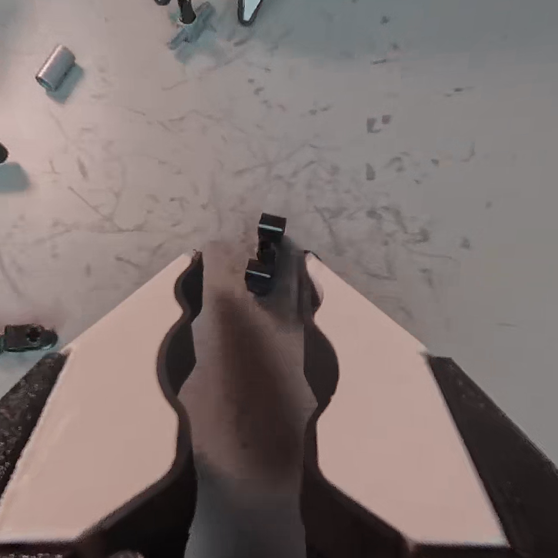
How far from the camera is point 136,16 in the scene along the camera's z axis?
0.195 metres

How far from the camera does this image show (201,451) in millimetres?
144

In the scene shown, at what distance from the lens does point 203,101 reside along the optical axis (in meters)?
0.183

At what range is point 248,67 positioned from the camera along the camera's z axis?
0.616 ft

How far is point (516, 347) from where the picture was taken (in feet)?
0.507

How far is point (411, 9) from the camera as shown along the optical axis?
7.72 inches

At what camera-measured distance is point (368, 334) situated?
10.2 centimetres
